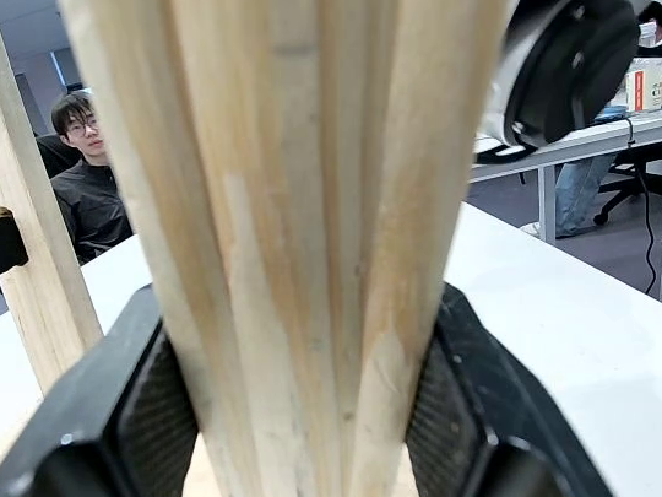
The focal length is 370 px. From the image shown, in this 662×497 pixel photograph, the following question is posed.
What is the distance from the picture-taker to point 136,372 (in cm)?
6.2

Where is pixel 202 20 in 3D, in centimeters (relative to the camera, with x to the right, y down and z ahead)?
(-2.7, -4.8, 7.8)

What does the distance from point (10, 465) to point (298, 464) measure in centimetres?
5.0

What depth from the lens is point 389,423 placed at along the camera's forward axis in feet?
0.25

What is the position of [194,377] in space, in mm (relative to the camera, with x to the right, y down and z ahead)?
(-25, 24, 66)

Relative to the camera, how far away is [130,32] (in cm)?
8.0

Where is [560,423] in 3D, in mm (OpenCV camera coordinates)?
(39, 30, 66)

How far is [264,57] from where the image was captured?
78 millimetres

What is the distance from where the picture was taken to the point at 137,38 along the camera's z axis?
80mm

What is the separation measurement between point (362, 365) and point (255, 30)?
0.07m

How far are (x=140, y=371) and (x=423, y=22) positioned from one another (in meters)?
0.09

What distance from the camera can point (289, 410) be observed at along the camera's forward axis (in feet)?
0.23

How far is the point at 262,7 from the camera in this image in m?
0.08

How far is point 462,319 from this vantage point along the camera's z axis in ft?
0.21

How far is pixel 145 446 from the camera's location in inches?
2.51

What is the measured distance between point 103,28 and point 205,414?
85 millimetres
